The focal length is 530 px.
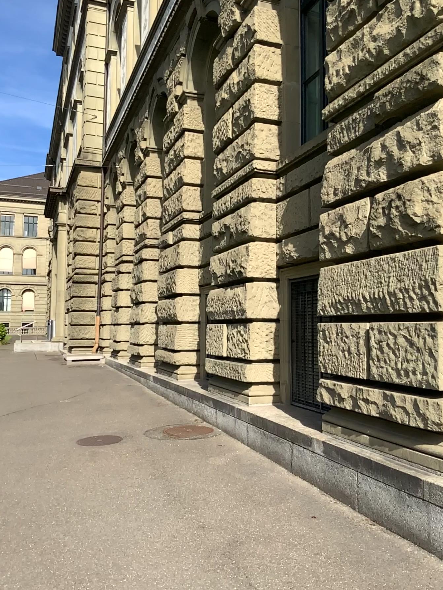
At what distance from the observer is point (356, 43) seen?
4581mm

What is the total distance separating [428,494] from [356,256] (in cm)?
185

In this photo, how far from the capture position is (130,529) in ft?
12.0

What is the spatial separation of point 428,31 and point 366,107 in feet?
2.53

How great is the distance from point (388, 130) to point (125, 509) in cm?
349

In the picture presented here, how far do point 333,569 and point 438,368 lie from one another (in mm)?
1373

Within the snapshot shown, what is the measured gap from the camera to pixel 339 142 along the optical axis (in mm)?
4720

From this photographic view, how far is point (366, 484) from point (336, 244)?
196 centimetres

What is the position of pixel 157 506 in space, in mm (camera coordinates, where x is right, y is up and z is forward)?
(-475, -1583, 3990)

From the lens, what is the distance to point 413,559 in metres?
3.25

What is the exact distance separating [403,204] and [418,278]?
22.4 inches

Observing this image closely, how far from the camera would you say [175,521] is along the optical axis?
377cm

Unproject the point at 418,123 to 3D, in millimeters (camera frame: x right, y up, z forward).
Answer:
(1403, 1229, 3724)

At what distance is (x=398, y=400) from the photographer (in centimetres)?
378

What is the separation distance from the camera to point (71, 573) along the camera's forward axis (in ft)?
10.1

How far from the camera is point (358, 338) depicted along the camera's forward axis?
4.21 meters

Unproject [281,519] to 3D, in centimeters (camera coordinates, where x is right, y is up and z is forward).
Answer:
(43, -159, 378)

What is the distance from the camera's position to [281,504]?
158 inches
